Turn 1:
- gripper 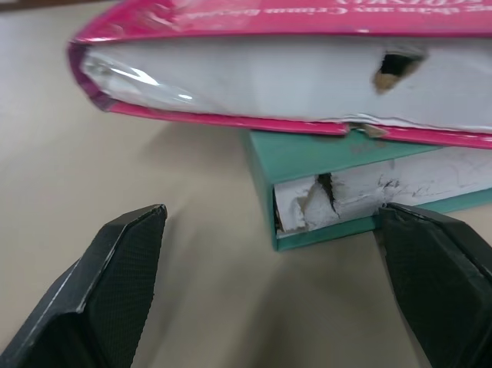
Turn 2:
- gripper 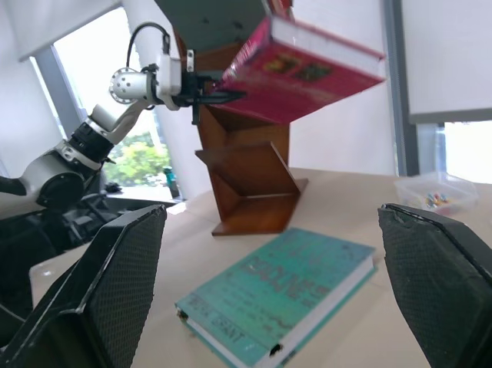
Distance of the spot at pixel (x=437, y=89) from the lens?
approximately 806 mm
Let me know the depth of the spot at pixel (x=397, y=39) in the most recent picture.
approximately 825 mm
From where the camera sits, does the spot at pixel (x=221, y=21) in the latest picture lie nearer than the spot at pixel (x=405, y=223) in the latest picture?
no
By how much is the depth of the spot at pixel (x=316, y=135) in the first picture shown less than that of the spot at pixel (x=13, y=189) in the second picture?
337 mm
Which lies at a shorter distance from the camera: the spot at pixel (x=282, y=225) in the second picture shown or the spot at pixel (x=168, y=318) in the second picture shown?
the spot at pixel (x=168, y=318) in the second picture shown
